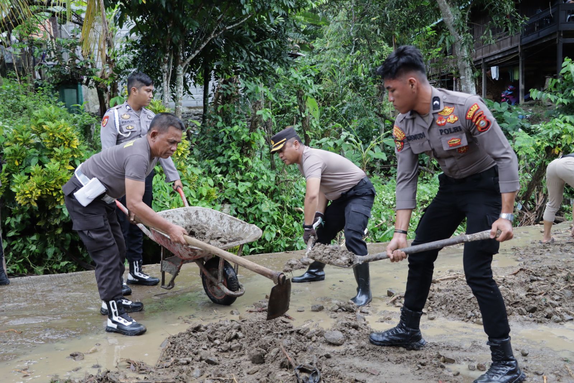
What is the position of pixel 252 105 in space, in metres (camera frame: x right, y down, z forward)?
(-0.62, -1.52, 8.58)

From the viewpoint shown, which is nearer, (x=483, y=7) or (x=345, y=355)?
(x=345, y=355)

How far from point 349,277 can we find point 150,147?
9.05 ft

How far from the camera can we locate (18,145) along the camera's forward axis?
18.3ft

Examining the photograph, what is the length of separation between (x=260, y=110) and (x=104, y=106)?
3666 mm

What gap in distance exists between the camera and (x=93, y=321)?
4117 millimetres

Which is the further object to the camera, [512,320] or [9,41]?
[9,41]

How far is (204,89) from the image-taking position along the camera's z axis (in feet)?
29.0

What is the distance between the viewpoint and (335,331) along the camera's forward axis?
12.0 ft

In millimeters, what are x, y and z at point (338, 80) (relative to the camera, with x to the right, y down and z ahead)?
(1264, -2698, 11773)

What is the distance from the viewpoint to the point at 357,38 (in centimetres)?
1155

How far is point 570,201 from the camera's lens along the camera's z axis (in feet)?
32.1

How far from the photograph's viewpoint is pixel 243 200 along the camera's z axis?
24.2 feet

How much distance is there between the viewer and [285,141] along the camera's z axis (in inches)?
183

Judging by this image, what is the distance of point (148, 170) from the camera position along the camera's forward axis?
3.86 meters

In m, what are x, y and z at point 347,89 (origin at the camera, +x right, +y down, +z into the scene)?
(1.48, -2.47, 11.75)

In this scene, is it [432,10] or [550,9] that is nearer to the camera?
[432,10]

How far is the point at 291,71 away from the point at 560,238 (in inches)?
206

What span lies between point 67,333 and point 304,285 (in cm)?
233

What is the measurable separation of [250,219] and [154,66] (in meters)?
3.15

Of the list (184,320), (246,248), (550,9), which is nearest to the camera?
(184,320)

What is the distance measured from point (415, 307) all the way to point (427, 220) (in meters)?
0.63

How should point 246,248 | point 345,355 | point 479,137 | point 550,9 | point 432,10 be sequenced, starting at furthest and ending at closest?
point 550,9 > point 432,10 > point 246,248 > point 345,355 > point 479,137
